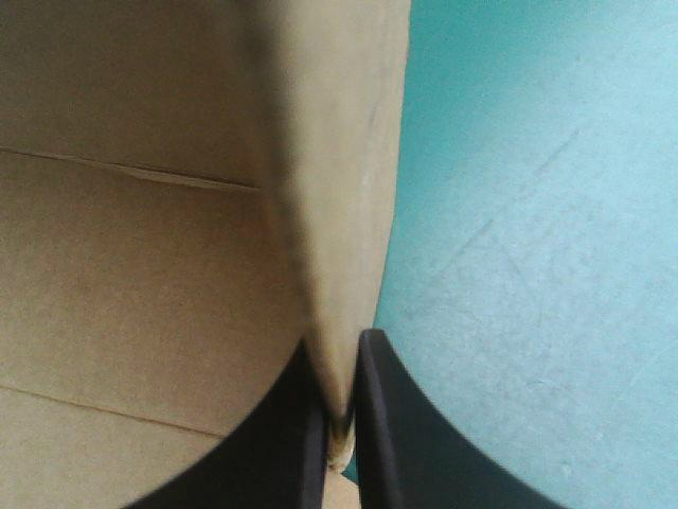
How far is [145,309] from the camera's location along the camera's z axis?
0.204 m

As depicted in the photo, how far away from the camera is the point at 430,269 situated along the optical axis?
0.210 metres

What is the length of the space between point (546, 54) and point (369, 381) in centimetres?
20.0

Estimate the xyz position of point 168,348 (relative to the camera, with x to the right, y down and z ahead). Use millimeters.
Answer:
(-64, 45, 198)

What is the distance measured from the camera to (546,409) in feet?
0.618

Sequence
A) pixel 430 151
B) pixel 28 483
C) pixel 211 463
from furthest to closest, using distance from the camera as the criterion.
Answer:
pixel 430 151 > pixel 28 483 > pixel 211 463

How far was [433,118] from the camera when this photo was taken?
0.765 ft

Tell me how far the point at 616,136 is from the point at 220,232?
16.9cm

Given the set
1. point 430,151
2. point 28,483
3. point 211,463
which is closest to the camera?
point 211,463

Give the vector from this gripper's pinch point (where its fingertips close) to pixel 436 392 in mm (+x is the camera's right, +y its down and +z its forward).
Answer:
(35, 28, 72)

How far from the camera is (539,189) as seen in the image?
217 millimetres

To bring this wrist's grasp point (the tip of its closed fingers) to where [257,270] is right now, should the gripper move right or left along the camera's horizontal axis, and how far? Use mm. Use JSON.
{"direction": "left", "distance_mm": 33}

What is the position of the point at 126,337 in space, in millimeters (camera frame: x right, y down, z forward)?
(-80, 41, 201)

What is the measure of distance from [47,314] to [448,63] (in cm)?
20.0

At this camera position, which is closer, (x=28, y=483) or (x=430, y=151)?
(x=28, y=483)

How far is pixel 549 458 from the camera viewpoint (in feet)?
0.600

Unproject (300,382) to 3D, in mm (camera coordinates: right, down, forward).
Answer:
(-7, 27, 93)

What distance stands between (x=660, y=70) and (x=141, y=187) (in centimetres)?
22.8

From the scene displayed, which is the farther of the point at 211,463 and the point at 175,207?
the point at 175,207

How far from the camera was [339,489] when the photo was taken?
0.179 m

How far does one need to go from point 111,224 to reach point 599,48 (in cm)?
22.4

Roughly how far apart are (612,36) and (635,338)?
0.444 ft

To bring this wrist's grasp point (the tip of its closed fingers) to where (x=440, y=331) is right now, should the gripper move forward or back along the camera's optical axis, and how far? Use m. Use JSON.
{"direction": "forward", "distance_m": 0.079}

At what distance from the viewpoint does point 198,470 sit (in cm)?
6.7

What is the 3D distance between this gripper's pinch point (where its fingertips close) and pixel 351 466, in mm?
82

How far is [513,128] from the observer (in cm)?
22.7
